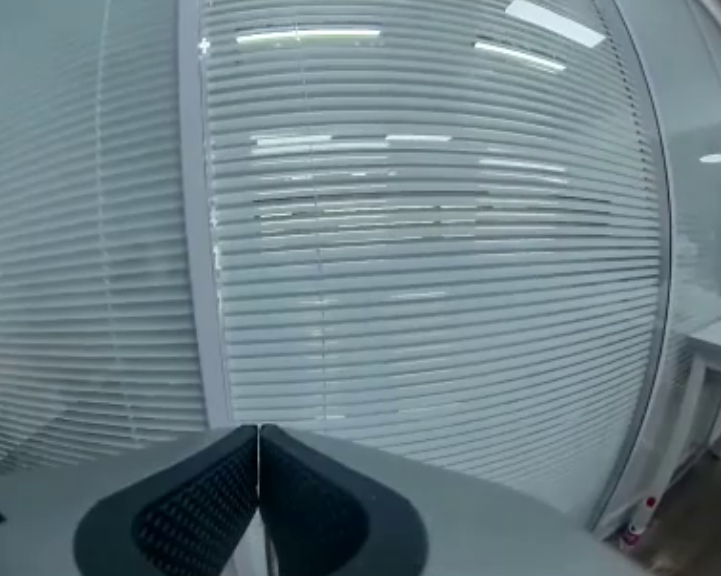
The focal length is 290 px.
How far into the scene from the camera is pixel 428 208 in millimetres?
420

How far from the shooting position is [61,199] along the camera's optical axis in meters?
0.273

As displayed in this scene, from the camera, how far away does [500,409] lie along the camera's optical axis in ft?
1.646

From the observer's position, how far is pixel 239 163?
0.345m

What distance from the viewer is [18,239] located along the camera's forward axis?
251 mm

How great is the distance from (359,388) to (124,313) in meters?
0.374

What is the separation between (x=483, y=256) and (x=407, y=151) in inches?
7.50

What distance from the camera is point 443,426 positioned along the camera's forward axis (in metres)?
0.477

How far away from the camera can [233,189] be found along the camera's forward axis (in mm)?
348

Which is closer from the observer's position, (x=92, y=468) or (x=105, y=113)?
(x=105, y=113)

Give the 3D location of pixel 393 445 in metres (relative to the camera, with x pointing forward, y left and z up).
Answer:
(0.460, -0.066, -0.258)

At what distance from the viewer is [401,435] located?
460mm

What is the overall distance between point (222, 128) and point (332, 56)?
0.193m

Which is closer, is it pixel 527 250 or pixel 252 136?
pixel 252 136

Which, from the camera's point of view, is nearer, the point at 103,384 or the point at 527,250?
the point at 103,384

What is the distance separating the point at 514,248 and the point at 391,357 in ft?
0.843

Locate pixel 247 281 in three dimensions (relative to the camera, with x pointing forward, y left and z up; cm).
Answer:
(36.9, 15.2, 1.0)

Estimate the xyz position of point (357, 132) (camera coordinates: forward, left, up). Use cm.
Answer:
(38.1, -0.5, 21.4)

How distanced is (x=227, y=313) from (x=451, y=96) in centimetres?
46.4

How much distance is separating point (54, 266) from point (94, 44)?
1.264 feet

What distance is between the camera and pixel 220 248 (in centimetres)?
35.4
